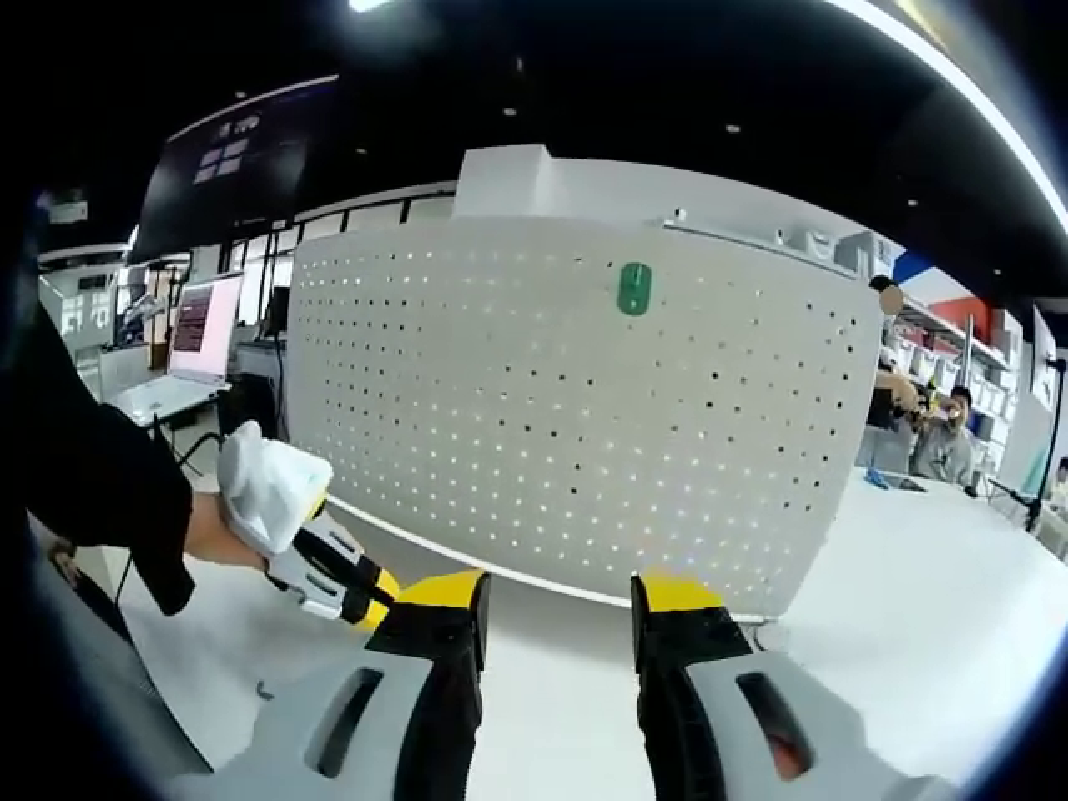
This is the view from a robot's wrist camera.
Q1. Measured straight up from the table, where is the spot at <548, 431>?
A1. 17.9 cm

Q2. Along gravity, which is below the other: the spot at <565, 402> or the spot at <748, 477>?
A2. The spot at <748, 477>

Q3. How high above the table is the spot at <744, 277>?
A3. 34.1 cm

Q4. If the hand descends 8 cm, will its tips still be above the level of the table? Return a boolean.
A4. True

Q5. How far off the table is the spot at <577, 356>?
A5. 24.9 cm

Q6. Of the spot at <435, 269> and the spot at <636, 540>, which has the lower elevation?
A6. The spot at <636, 540>

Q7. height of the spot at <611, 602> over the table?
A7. 0.0 cm

